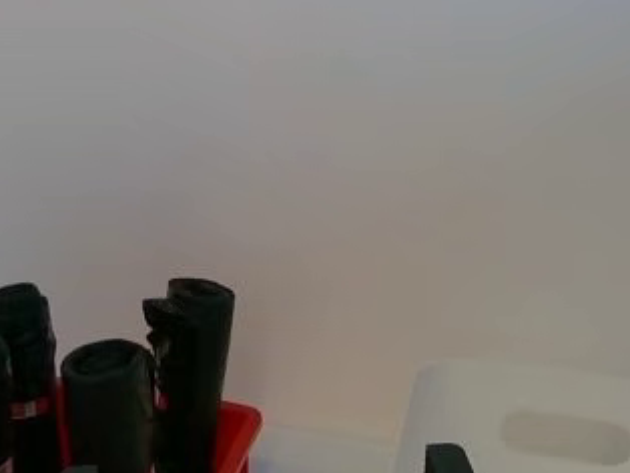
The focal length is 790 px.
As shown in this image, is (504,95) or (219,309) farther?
(504,95)

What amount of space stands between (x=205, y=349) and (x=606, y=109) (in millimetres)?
285

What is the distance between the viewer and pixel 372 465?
1.878 ft

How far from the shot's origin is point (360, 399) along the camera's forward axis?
0.609 m

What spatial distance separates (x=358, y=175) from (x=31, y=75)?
25.8 centimetres

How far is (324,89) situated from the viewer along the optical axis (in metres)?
0.536

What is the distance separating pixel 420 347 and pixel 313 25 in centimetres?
24.1

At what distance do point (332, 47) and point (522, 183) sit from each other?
15.3 cm

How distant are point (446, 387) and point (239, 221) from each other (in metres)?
0.191

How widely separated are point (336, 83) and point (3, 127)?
268 mm

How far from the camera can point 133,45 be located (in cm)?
55.6

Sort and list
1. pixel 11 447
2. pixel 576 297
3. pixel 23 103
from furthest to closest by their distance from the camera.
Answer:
pixel 23 103
pixel 576 297
pixel 11 447

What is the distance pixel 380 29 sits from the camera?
514 mm

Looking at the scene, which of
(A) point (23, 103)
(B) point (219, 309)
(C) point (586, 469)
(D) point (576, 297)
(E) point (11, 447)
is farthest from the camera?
(A) point (23, 103)

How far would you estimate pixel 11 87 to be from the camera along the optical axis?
588 mm

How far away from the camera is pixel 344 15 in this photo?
20.32 inches

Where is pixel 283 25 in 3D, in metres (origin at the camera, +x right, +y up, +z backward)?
(-0.021, 0.141, -0.528)

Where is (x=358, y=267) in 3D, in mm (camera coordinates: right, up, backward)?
(30, -22, -573)

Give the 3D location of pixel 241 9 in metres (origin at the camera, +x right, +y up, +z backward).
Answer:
(-0.050, 0.154, -0.530)

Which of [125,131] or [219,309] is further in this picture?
[125,131]

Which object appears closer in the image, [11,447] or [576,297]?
[11,447]

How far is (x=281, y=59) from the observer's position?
0.535 m

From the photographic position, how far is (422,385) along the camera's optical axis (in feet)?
1.604
